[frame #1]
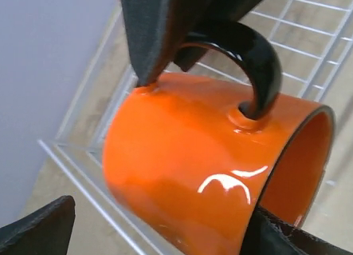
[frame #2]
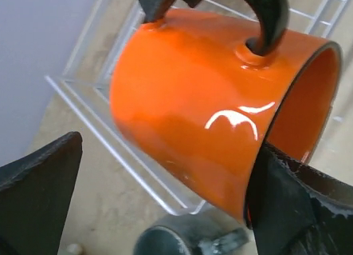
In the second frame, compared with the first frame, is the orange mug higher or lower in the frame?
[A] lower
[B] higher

B

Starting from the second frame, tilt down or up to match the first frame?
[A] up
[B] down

A

